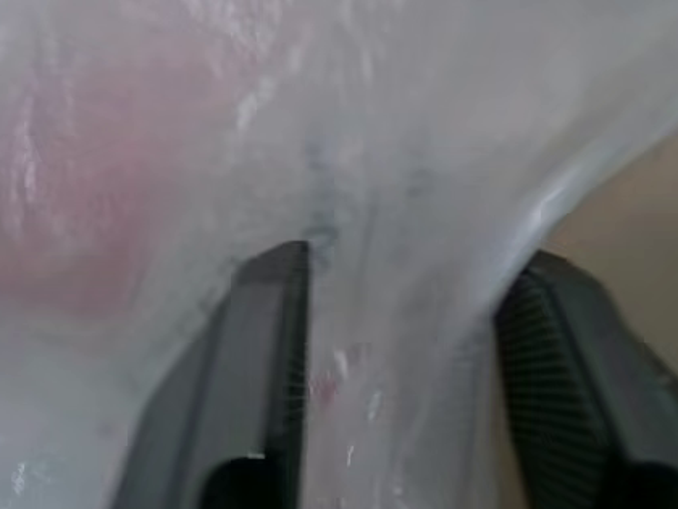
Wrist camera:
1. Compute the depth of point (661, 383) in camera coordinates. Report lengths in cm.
Approximately 6.7 cm.
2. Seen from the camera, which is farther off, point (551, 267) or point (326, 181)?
Point (326, 181).
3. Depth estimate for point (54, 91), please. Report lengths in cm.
Approximately 13.9 cm.
